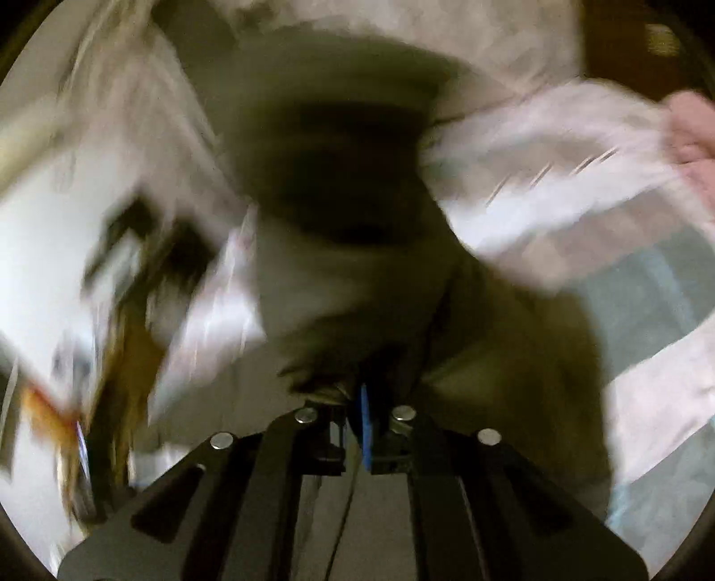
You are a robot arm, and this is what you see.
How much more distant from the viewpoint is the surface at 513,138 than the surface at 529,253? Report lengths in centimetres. 21.9 centimeters
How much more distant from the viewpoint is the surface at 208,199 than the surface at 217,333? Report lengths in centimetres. 72.9 centimeters
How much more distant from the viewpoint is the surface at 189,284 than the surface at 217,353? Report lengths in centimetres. 110.9 centimeters
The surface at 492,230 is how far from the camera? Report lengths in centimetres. 44.9 centimeters
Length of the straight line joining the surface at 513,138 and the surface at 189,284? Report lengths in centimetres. 203.3 centimeters
